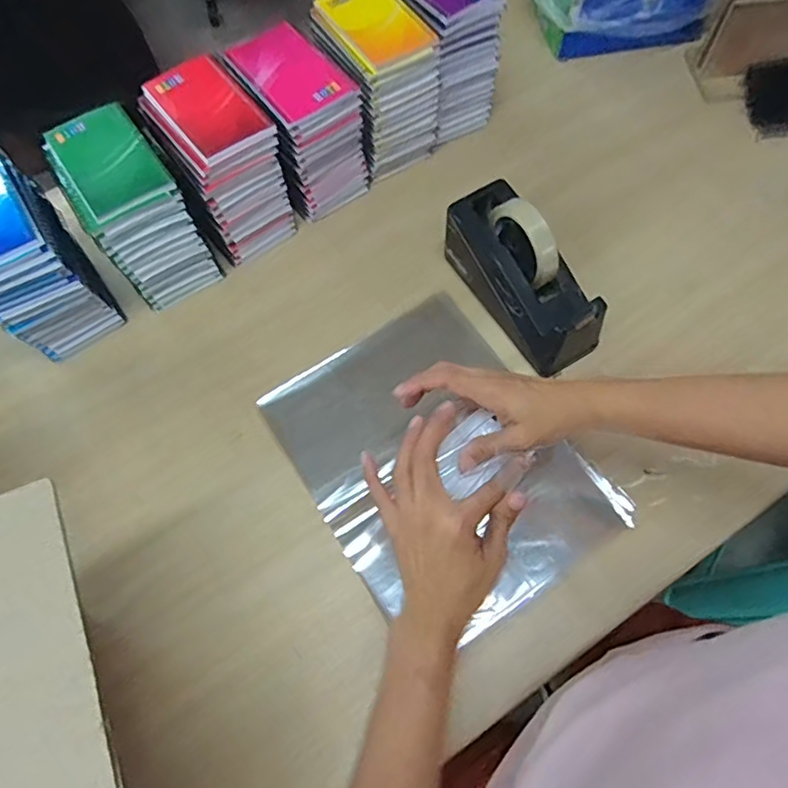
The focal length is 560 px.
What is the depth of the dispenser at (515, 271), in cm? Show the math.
Endpoints: (462, 197), (585, 356)
True size ≈ 21.7 cm
Apparent size = √((585 - 462)² + (356 - 197)²) = 201 px
Distance = focal length · true size / apparent size = 560 · 21.7 / 201 = 60.5 cm
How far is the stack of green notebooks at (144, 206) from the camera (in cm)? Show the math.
Endpoints: (82, 115), (179, 301)
True size ≈ 23.4 cm
Apparent size = √((179 - 82)² + (301 - 115)²) = 210 px
Distance = focal length · true size / apparent size = 560 · 23.4 / 210 = 62.4 cm
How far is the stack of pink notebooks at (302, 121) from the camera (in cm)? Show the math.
Endpoints: (267, 29), (353, 200)
True size ≈ 22.6 cm
Apparent size = √((353 - 267)² + (200 - 29)²) = 191 px
Distance = focal length · true size / apparent size = 560 · 22.6 / 191 = 66.3 cm
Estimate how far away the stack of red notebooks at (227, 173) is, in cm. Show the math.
Endpoints: (173, 67), (281, 243)
True size ≈ 23.7 cm
Apparent size = √((281 - 173)² + (243 - 67)²) = 206 px
Distance = focal length · true size / apparent size = 560 · 23.7 / 206 = 64.4 cm
